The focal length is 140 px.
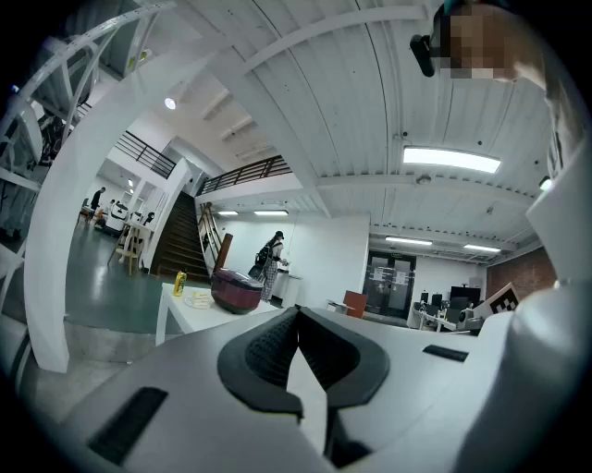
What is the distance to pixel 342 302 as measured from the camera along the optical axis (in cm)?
274.3

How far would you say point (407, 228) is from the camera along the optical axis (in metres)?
3.210

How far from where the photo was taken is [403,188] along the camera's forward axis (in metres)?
2.019

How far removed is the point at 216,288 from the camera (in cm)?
76.8

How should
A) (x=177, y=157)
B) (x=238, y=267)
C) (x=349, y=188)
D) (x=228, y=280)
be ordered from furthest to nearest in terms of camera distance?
1. (x=177, y=157)
2. (x=238, y=267)
3. (x=349, y=188)
4. (x=228, y=280)

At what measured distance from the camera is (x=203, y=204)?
15.890 feet

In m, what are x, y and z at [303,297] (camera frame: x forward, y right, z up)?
(3.167, 0.203, -1.410)

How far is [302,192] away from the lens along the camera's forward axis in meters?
2.682

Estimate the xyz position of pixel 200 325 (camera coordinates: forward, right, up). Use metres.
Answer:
(0.484, -0.415, -0.382)

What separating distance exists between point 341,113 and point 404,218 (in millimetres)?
2787

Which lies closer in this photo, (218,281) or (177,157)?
(218,281)

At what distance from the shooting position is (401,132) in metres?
1.173

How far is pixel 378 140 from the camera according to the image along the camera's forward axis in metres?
1.421

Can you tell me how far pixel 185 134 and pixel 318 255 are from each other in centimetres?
780.2

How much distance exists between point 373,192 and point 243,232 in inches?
168.41

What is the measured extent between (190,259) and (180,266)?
1.356 feet

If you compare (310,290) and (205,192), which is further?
(205,192)

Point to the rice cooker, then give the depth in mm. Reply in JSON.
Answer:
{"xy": [235, 290], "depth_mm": 730}
